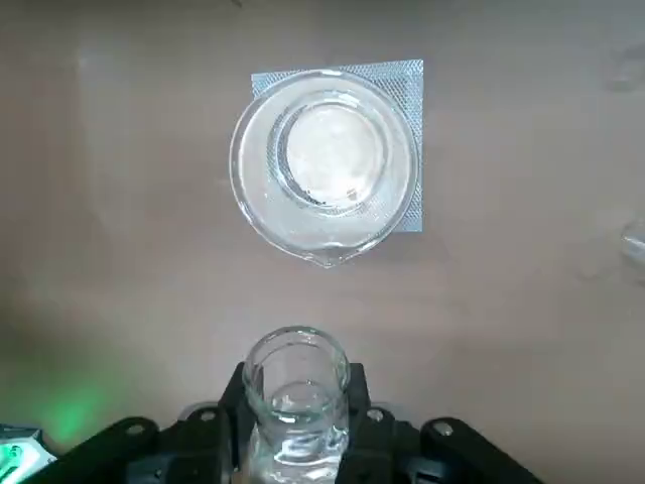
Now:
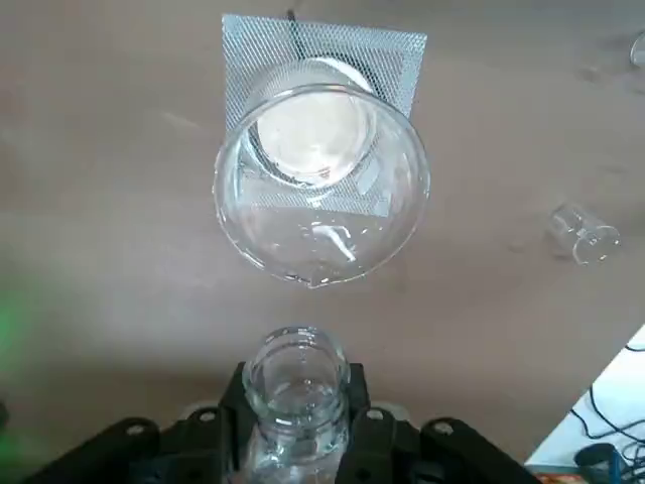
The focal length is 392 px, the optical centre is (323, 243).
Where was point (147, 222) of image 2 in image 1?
[212, 281]
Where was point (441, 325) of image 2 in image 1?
[522, 375]
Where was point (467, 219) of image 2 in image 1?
[523, 249]
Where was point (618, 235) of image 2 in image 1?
out of view
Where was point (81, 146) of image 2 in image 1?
[158, 218]
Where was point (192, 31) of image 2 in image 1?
[242, 111]
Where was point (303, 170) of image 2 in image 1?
[333, 195]
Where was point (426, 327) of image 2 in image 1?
[504, 378]
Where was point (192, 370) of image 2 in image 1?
hidden
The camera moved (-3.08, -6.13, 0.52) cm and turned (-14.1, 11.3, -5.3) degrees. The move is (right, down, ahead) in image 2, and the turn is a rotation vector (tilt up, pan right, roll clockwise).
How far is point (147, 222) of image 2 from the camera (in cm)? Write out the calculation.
Match in image 1: (212, 281)
Lens distortion: small
With the camera's turn undone = (212, 281) rotated by (14.1, -11.3, 5.3) degrees = (122, 168)
Disparity in y = 168 - 222 = -54 px
Pixels from centre = 168 - 243 = -75 px
Depth = (focal length × move down - pixels from centre × move ahead) / disparity = (392 × (-6.13) - (-75) × 0.52) / (-54) = (-2402.96 - (-39)) / (-54) = -2363.96 / (-54) = 43.8 cm
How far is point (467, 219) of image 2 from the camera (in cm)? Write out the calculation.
Match in image 1: (523, 249)
Lens distortion: small
With the camera's turn undone = (523, 249) rotated by (14.1, -11.3, 5.3) degrees = (439, 168)
Disparity in y = 168 - 219 = -51 px
Pixels from centre = 168 - 243 = -75 px
Depth = (focal length × move down - pixels from centre × move ahead) / disparity = (392 × (-6.13) - (-75) × 0.52) / (-51) = (-2402.96 - (-39)) / (-51) = -2363.96 / (-51) = 46.4 cm
